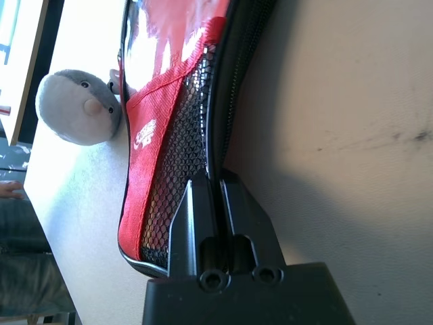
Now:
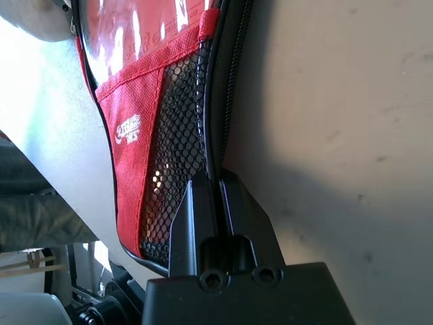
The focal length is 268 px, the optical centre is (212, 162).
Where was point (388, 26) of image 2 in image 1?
[400, 13]
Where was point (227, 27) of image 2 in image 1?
[241, 20]
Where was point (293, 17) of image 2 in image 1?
[305, 18]
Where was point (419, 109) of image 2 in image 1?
out of view
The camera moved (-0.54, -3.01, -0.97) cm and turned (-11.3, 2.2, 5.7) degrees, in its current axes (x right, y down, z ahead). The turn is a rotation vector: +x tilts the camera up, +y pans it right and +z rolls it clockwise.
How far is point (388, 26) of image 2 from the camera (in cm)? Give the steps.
Match in image 1: (400, 13)
Lens distortion: small
Without the rotation = (400, 13) rotated by (11.3, -2.2, -5.7) degrees = (392, -81)
Disparity in y = -81 - 26 = -107 px
Pixels from centre = -81 - 162 = -243 px
Depth = (focal length * move down - pixels from centre * move ahead) / disparity = (268 * (-3.01) - (-243) * (-0.97)) / (-107) = (-806.68 - 235.71) / (-107) = -1042.39 / (-107) = 9.7 cm
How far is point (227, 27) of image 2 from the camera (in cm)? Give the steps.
Match in image 1: (241, 20)
Lens distortion: small
Without the rotation = (241, 20) rotated by (11.3, -2.2, -5.7) degrees = (215, -58)
Disparity in y = -58 - 27 = -85 px
Pixels from centre = -58 - 162 = -220 px
Depth = (focal length * move down - pixels from centre * move ahead) / disparity = (268 * (-3.01) - (-220) * (-0.97)) / (-85) = (-806.68 - 213.4) / (-85) = -1020.08 / (-85) = 12.0 cm
